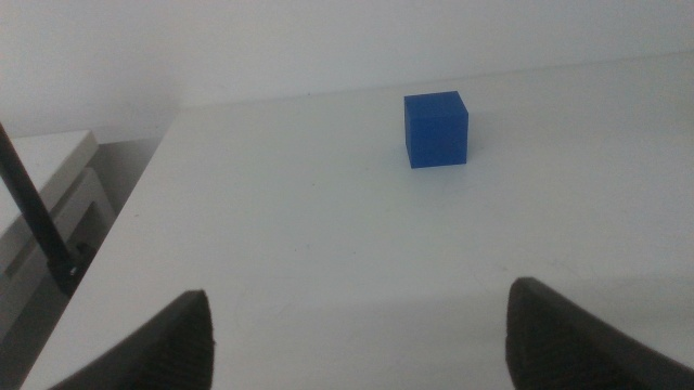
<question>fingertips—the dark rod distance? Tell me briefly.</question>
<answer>About 44.5cm from the dark rod.</answer>
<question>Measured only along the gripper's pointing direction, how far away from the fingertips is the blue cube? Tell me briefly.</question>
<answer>32.4cm ahead.</answer>
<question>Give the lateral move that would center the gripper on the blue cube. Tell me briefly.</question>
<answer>Roughly 7.4cm to the right.</answer>
